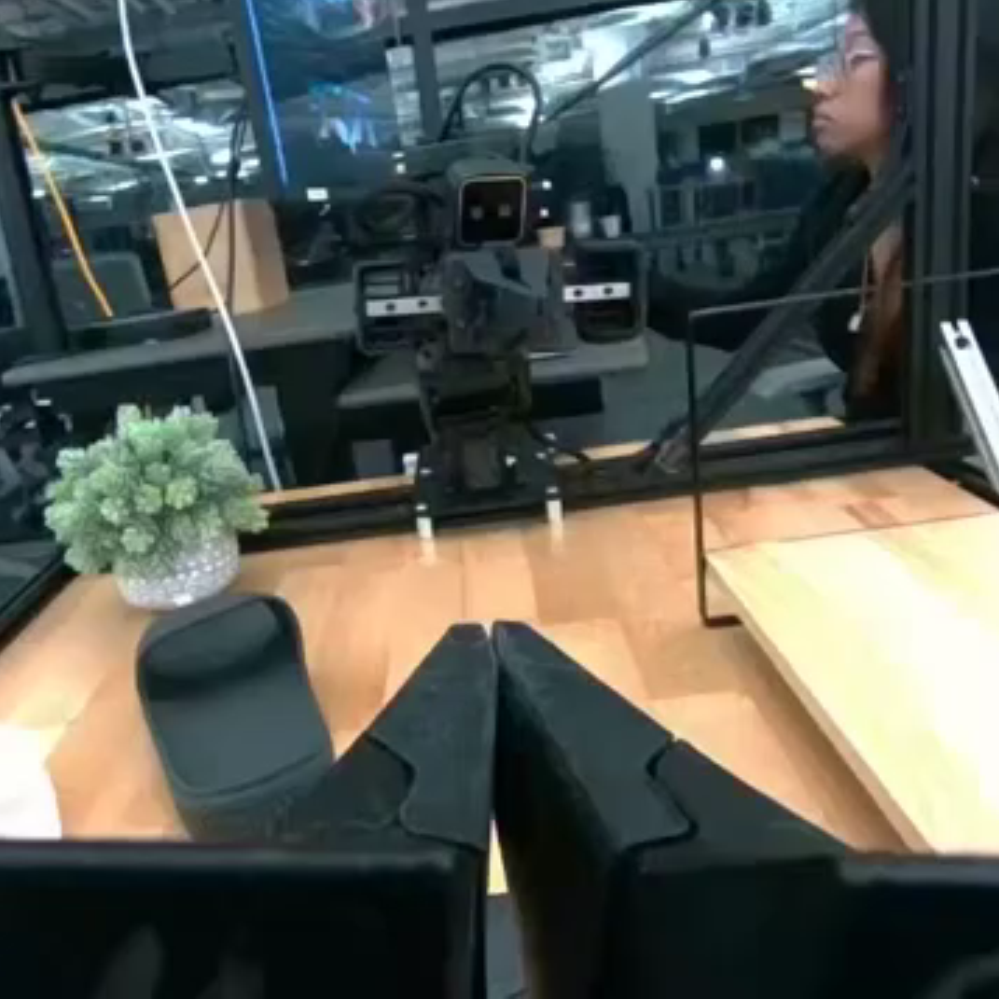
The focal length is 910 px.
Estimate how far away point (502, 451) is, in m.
0.748
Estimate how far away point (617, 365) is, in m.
0.991
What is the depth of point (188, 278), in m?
1.206
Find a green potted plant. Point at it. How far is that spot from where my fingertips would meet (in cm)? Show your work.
Where the fingertips would meet: pixel (490, 663), depth ≈ 11.0 cm
Green potted plant: pixel (152, 493), depth ≈ 61.5 cm
Ahead = object depth - fingertip depth = 61.5 - 11.0 = 50.5 cm
Right of the fingertips ≈ -18.2 cm
Down from the fingertips ≈ -2.6 cm
Total distance = √(ahead² + right² + down²) = √(50.5² + (-18.2)² + (-2.6)²) = 53.7 cm
